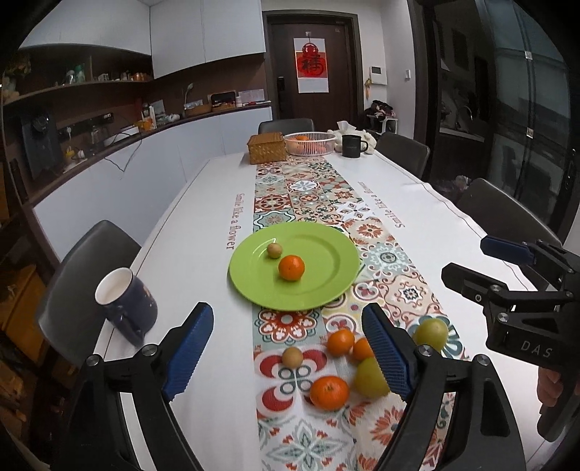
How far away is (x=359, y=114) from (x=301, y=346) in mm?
2415

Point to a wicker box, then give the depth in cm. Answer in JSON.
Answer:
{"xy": [266, 147], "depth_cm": 86.9}

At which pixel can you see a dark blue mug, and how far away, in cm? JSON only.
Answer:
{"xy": [127, 304], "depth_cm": 24.9}

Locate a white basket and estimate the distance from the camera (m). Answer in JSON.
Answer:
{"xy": [309, 143], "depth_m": 0.905}

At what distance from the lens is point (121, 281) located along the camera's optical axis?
0.918 feet

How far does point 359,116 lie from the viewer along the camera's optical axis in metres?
1.994

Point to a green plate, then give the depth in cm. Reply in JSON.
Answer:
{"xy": [326, 261], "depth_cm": 38.3}

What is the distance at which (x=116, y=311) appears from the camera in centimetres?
23.4

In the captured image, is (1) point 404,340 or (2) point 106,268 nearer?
(1) point 404,340

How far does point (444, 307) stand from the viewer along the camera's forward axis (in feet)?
0.919

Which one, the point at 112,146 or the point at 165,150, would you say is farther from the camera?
the point at 165,150

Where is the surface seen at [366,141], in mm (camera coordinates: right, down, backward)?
(392, -518, -969)

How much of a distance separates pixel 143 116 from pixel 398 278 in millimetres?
1954

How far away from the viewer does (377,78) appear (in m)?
1.699

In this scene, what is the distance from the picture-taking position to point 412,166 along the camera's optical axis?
0.757m

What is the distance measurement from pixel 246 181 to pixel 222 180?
0.110 metres

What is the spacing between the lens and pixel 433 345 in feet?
0.689

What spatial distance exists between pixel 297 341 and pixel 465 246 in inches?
16.79

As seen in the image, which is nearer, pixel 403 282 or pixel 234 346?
pixel 234 346

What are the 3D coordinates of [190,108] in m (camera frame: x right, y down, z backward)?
(-0.893, -1.270, -1.634)

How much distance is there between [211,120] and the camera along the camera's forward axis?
164.8 cm

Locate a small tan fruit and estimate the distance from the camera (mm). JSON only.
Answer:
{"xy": [274, 250], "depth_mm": 398}

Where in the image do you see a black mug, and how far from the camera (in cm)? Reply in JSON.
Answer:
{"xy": [352, 146], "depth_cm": 87.0}
